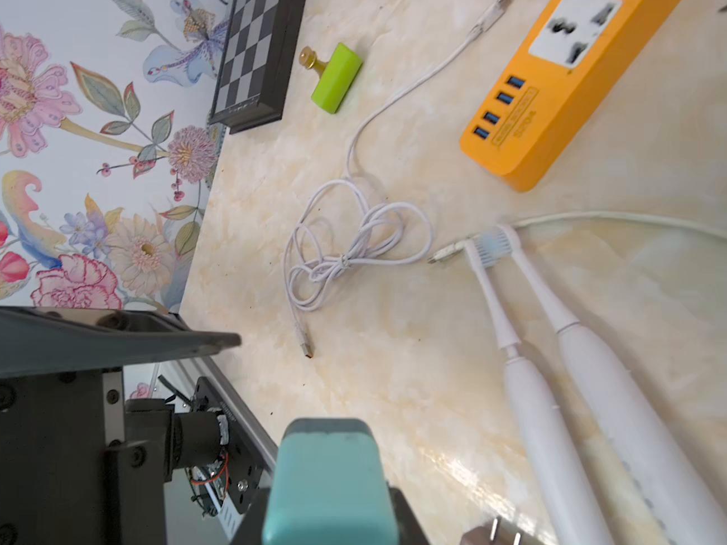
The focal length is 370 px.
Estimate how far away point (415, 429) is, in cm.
28.7
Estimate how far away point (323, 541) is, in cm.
6.7
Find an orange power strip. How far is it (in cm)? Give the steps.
Position in the image: (595, 28)
Edge pixels: (531, 30), (609, 90)
Apparent size = √((609 − 531)² + (90 − 30)²) = 98 px
Actual size ≈ 5.7 cm
Depth = focal length × actual size ÷ apparent size = 370 × 5.7 ÷ 98 = 21.5 cm
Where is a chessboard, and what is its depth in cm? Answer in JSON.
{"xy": [253, 79], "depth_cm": 49.9}
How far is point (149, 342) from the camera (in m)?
0.107
